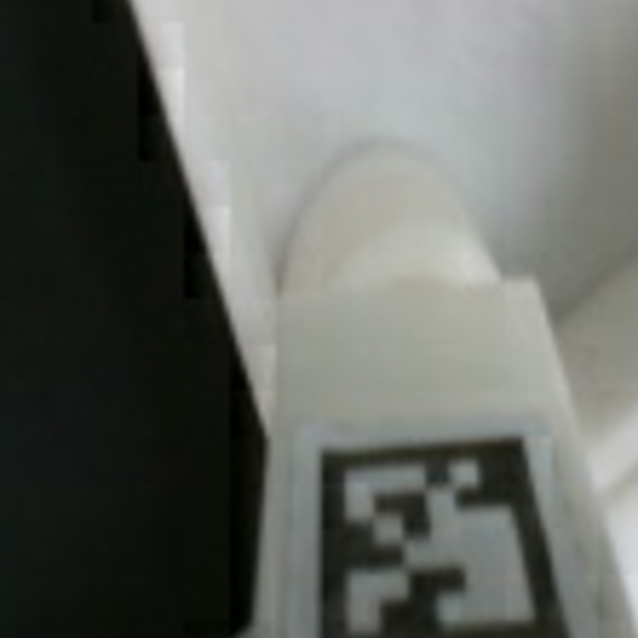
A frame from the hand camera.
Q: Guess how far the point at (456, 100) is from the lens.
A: 137 mm.
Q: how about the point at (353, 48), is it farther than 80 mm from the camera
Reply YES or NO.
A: YES.
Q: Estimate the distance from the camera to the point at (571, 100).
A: 139 mm.
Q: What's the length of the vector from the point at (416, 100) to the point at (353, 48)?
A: 11 mm.
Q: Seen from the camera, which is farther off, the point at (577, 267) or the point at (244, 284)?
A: The point at (577, 267).
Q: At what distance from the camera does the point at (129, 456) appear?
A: 143 mm.
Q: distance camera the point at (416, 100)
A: 137 mm.
